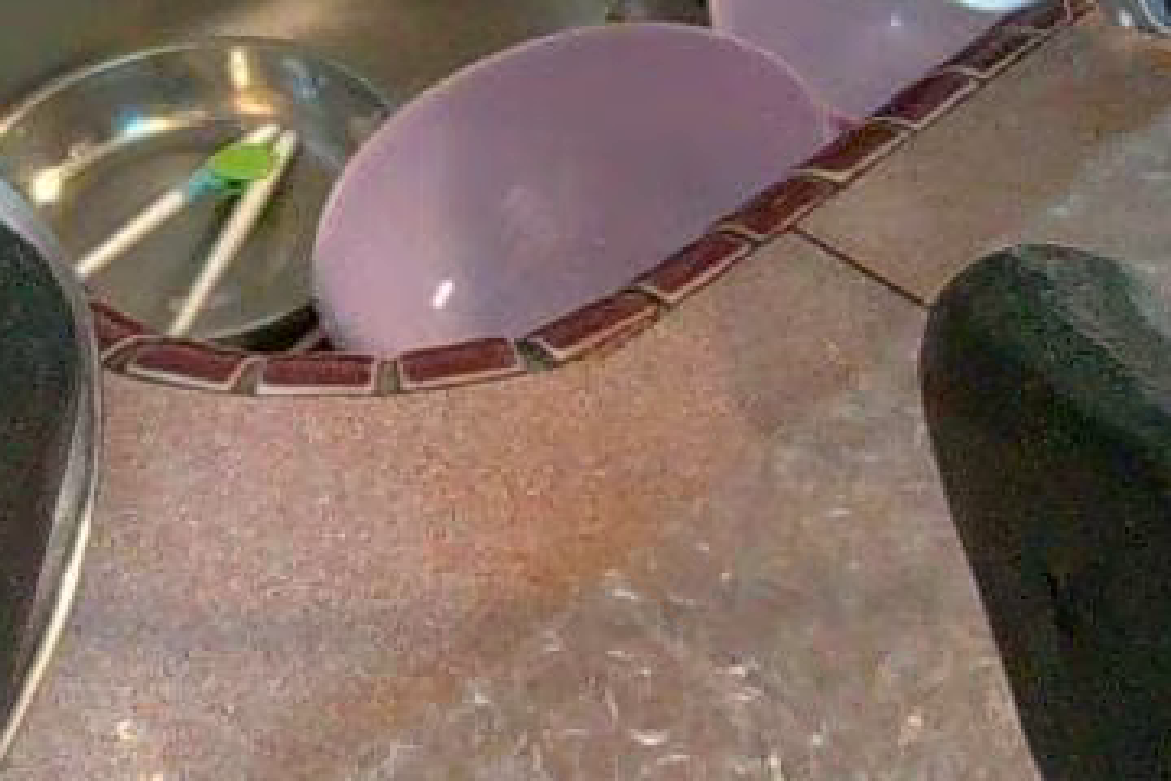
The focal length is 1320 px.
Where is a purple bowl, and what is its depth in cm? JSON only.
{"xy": [580, 154], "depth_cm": 40.5}
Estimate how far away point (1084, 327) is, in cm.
8.8
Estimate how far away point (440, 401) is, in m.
0.193
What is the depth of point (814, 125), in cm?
37.5
